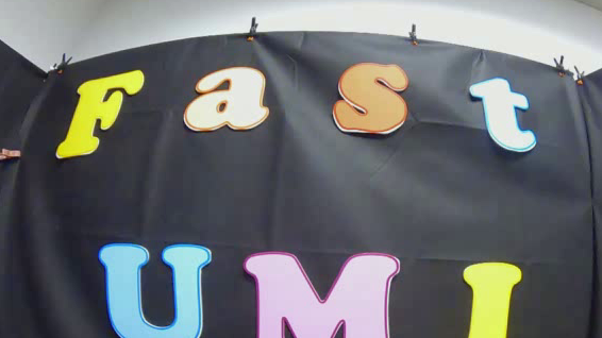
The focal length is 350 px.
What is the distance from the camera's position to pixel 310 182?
2.737 ft

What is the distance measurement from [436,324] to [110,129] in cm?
110.6

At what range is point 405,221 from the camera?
77.6 cm

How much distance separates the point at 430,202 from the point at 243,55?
735 mm

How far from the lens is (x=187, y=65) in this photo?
1.03 m

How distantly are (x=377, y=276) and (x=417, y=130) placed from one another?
0.44 m

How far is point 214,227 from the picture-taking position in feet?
2.67

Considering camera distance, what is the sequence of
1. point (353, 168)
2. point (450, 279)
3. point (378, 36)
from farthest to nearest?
point (378, 36) → point (353, 168) → point (450, 279)

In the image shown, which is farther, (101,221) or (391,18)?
(391,18)

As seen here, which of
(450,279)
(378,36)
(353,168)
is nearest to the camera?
(450,279)

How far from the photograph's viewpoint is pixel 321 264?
756 millimetres

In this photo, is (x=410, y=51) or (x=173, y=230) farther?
(x=410, y=51)

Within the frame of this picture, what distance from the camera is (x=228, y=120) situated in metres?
0.93

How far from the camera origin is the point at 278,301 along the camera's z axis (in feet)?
2.40

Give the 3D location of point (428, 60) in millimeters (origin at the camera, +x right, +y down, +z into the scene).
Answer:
(355, -396, 966)

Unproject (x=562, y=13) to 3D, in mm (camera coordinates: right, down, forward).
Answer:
(1036, -900, 1077)

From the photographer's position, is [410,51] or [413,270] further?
[410,51]

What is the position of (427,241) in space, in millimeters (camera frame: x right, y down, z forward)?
(291, 190, 753)

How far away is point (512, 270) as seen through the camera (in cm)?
70.2

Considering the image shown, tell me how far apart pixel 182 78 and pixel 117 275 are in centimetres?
66.1

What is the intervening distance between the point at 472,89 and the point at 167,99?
0.88 metres

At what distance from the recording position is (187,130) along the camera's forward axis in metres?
0.93

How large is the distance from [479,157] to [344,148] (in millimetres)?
354
